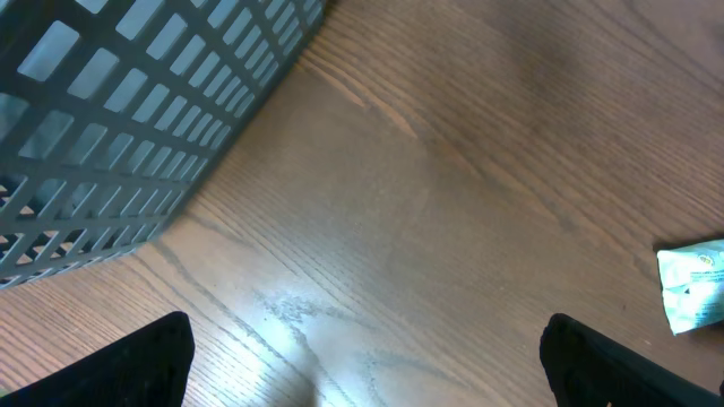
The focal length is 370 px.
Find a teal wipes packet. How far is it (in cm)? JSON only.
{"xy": [692, 263], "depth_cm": 35.3}
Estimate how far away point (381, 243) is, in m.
0.368
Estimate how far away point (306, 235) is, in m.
0.373
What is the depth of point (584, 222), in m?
0.360
